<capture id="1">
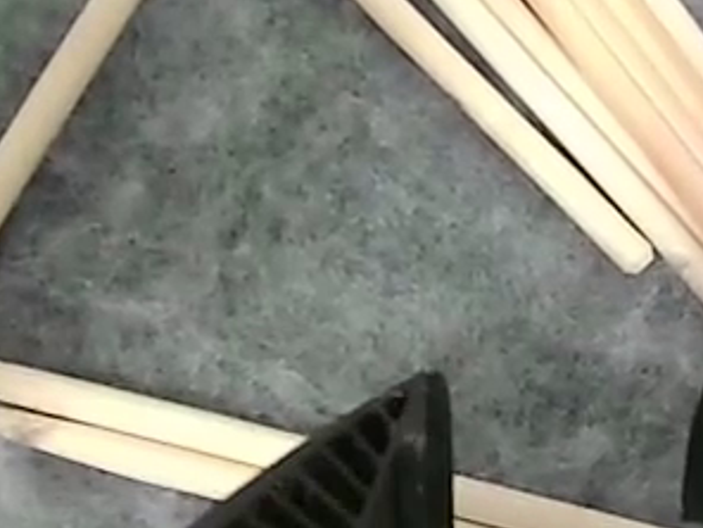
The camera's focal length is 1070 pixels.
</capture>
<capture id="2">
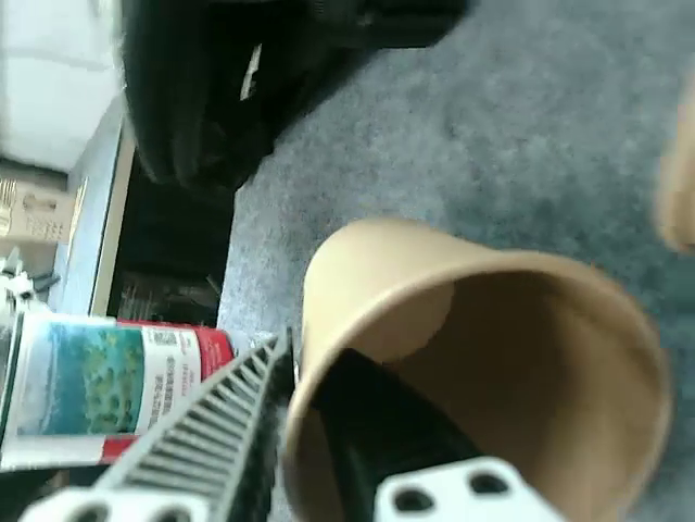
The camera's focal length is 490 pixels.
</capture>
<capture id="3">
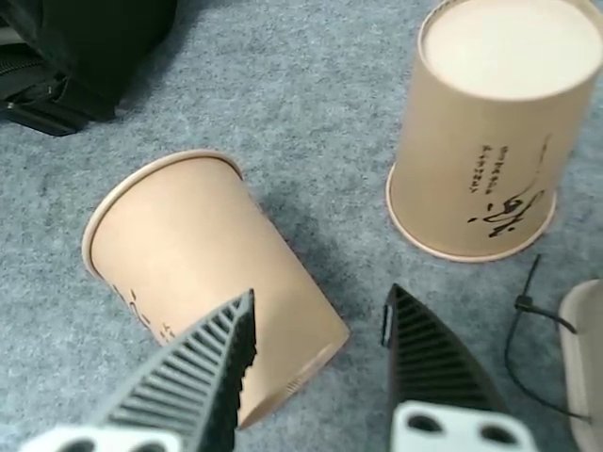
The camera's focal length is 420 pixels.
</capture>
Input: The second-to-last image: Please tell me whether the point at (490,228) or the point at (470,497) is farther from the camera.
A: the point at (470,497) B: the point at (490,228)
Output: B
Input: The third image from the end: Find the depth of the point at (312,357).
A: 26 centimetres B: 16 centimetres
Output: B
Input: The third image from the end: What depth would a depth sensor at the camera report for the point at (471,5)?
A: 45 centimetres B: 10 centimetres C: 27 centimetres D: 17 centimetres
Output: D
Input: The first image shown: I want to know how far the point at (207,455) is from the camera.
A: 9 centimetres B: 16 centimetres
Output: B
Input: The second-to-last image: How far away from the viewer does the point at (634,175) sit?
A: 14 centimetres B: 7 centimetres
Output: A
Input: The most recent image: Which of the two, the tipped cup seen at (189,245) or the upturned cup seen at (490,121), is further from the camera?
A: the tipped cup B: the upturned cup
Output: A
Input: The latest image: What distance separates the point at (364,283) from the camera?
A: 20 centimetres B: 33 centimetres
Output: A
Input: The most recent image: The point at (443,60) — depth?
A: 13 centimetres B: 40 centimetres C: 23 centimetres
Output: A
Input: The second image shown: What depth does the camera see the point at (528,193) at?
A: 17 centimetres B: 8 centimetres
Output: A
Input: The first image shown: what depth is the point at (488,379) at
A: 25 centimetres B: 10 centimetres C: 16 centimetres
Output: C
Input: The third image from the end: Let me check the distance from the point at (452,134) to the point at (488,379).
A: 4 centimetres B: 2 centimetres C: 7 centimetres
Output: A
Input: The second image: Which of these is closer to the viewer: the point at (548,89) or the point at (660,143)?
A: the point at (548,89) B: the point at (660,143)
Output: B
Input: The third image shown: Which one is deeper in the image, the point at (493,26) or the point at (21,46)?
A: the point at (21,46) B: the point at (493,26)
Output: A
